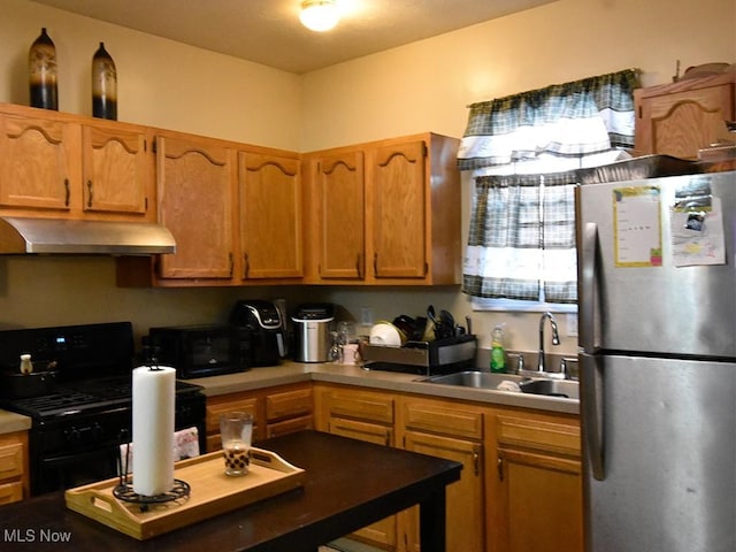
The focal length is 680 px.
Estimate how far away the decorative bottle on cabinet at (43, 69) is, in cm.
305.3
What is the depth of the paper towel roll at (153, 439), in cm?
141.1
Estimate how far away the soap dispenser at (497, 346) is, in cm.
342.6
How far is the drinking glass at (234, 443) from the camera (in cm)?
164.9
